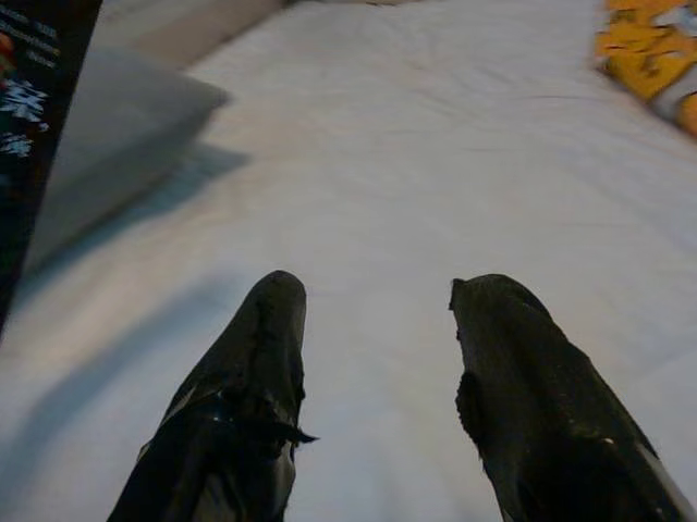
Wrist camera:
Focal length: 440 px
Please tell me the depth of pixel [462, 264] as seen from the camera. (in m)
0.364
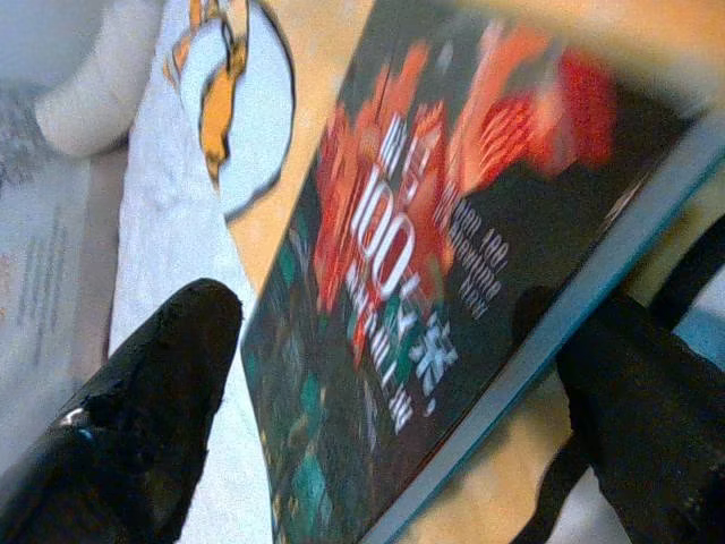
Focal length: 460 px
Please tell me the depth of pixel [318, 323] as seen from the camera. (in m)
0.176
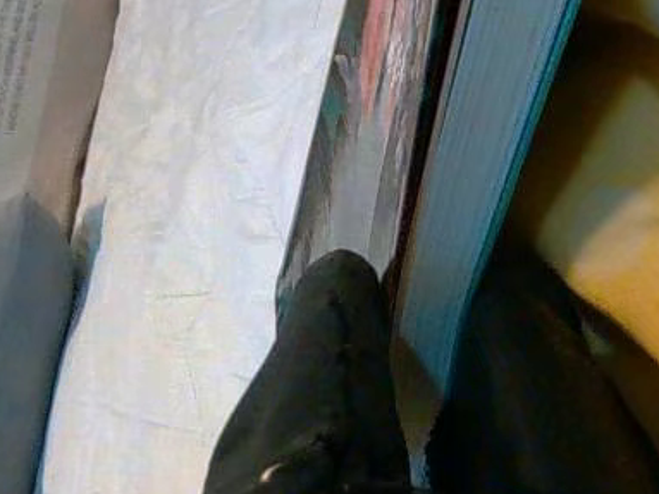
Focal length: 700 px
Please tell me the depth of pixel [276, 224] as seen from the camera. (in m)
0.269
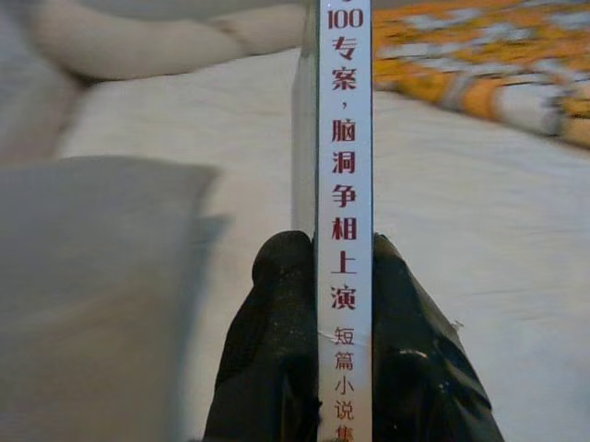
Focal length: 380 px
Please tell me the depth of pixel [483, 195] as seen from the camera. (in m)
0.514
